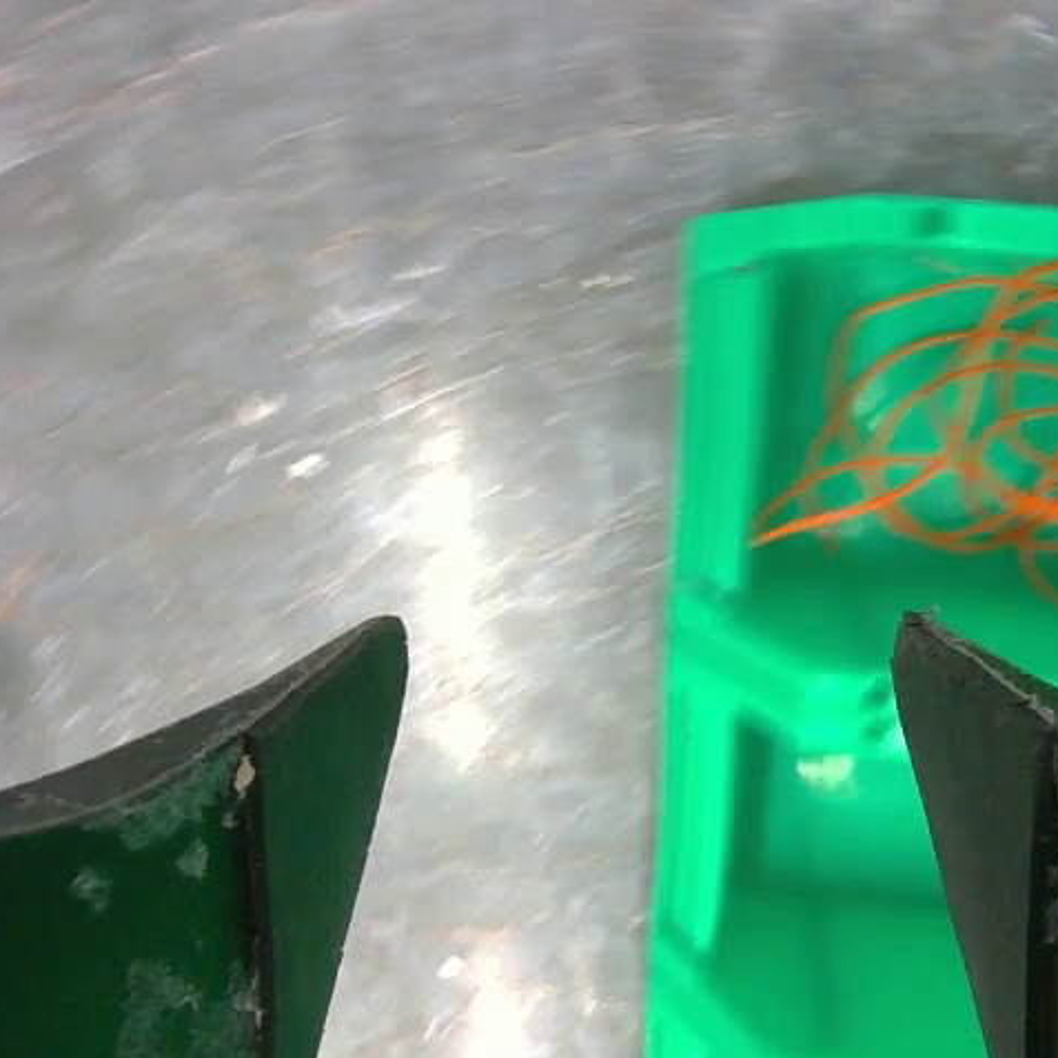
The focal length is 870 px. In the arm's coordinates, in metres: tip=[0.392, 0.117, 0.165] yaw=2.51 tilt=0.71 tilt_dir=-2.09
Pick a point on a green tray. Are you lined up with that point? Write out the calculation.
Green tray: at (804, 937)
Going straight down, the gripper lands at: (681, 531)
Error right in the image ≈ 0.041 m
Error up in the image ≈ -0.142 m
Image right, in the arm's axes = (cos(yaw), sin(yaw)) = (cos(2.51), sin(2.51)) = (-0.807, 0.590)
Image up, in the arm's axes = (-sin(yaw), cos(yaw)) = (-0.590, -0.807)
Move = error right * image right + error up * image up = 0.041 * (-0.807, 0.590) + (-0.142) * (-0.590, -0.807) = (0.051, 0.139) m
Target = tip + move = (0.392, 0.117) + (0.051, 0.139) = (0.443, 0.256) m
Distance to move = sqrt(0.051^2 + 0.139^2) = 0.148 m
Lined up (within 0.02 m)? 0.148 >= 0.02, so no
